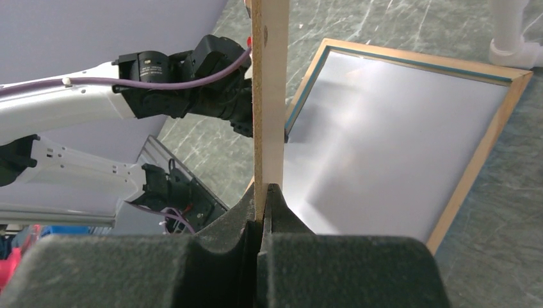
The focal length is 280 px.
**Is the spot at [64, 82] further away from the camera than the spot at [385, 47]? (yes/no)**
no

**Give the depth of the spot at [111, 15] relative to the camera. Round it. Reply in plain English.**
Its depth is about 26 inches.

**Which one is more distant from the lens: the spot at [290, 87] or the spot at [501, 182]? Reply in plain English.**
The spot at [290, 87] is the more distant one.

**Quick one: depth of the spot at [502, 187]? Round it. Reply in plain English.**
Close to 14 inches.

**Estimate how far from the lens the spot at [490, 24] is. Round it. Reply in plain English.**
16 inches from the camera.

